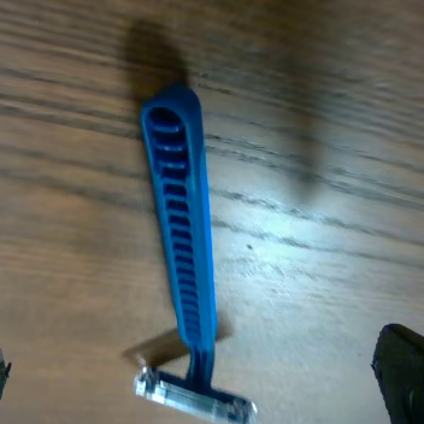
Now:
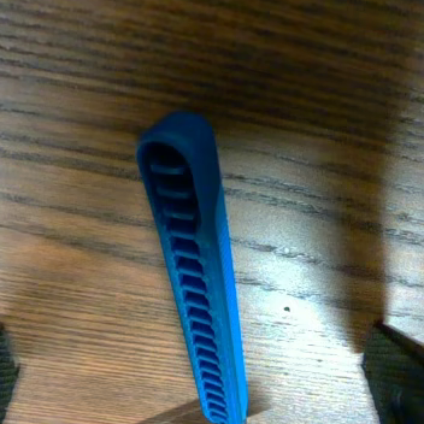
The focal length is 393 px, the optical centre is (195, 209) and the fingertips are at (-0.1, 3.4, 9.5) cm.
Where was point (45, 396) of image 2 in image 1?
[40, 332]
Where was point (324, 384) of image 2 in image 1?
[277, 312]
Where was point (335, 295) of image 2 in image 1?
[287, 235]
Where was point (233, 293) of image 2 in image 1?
[209, 233]
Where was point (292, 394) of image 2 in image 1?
[251, 321]
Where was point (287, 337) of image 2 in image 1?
[249, 271]
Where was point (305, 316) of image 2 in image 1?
[263, 252]
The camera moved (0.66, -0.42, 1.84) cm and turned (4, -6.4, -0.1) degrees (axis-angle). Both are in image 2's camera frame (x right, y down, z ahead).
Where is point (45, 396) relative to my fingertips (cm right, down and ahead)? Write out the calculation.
In image 1: (40, 332)
Lens distortion: small
With the camera's turn undone = (40, 332) rotated by (-4, 6.4, 0.1) degrees = (86, 357)
Shift in x = 86 − 45 = 41 px
Pixels from centre = 86 − 195 = -109 px
Depth = (focal length × move right − pixels from centre × move ahead) ÷ shift = (393 × 0.66 − (-109) × 1.84) ÷ 41 = (259.38 − (-200.56)) ÷ 41 = 459.94 ÷ 41 = 11.2 cm
Right of the camera = (x − centre x) × depth ÷ focal length = (45 − 195) × 11.2 ÷ 393 = -4.3 cm
Down from the camera = (y − centre y) × depth ÷ focal length = (396 − 209) × 11.2 ÷ 393 = 5.3 cm
Offset = (right, down, depth) − fingertips = (-4.3, 5.3, 11.2) − (-0.1, 3.4, 9.5) = (-4.2, 1.9, 1.7) cm
Is that point where the fingertips would close? no
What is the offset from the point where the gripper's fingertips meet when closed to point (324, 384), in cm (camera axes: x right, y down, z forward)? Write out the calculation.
In image 1: (277, 312)
Lens distortion: small
With the camera's turn undone = (277, 312) rotated by (-4, 6.4, 0.1) degrees = (326, 346)
Shift in y = 346 − 384 = -38 px
Pixels from centre = 346 − 209 = 137 px
Depth = (focal length × move down − pixels from centre × move ahead) ÷ shift = (393 × (-0.42) − 137 × 1.84) ÷ (-38) = (-165.06 − 252.08) ÷ (-38) = -417.14 ÷ (-38) = 11.0 cm
Right of the camera = (x − centre x) × depth ÷ focal length = (324 − 195) × 11.0 ÷ 393 = 3.6 cm
Down from the camera = (y − centre y) × depth ÷ focal length = (384 − 209) × 11.0 ÷ 393 = 4.9 cm
Offset = (right, down, depth) − fingertips = (3.6, 4.9, 11.0) − (-0.1, 3.4, 9.5) = (3.7, 1.5, 1.5) cm
Is that point where the fingertips would close? no
